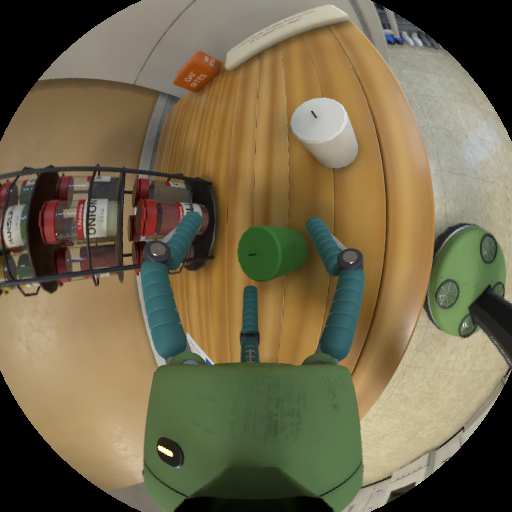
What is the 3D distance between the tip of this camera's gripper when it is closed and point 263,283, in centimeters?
7.1

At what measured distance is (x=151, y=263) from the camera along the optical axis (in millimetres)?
65

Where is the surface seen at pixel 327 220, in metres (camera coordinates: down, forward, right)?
(-0.031, 0.138, 0.063)

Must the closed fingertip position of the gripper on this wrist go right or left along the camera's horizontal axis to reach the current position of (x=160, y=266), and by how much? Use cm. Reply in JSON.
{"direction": "left", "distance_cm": 4.0}

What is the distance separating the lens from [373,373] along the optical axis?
0.11m

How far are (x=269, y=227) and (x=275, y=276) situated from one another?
37mm

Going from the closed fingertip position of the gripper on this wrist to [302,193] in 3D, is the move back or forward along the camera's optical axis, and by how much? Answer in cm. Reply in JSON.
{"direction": "forward", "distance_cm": 2.0}

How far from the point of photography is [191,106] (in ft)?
0.94

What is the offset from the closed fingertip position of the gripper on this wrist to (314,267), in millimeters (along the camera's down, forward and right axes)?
(14, 20, 57)

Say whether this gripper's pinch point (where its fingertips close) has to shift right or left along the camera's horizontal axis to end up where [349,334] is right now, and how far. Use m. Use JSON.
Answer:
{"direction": "right", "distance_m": 0.038}

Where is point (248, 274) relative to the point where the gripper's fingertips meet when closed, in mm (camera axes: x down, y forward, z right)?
(18, 5, -4)

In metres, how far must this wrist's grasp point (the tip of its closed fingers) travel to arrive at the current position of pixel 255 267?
0.01

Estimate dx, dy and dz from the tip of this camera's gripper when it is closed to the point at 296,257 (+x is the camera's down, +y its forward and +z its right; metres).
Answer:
(0.004, 0.005, 0.035)

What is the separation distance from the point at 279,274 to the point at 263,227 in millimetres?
37

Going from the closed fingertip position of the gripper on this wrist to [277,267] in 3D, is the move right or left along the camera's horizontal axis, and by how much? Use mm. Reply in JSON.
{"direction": "right", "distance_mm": 17}

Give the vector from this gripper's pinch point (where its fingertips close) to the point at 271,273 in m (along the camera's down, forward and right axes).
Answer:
(0.016, -0.009, 0.014)

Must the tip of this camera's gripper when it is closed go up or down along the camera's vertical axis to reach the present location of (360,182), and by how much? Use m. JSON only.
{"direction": "up", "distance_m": 0.059}

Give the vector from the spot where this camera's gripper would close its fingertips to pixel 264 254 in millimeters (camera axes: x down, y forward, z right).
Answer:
(2, -7, 9)

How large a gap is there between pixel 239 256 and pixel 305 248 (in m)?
0.06

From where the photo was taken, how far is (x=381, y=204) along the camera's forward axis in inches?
4.14
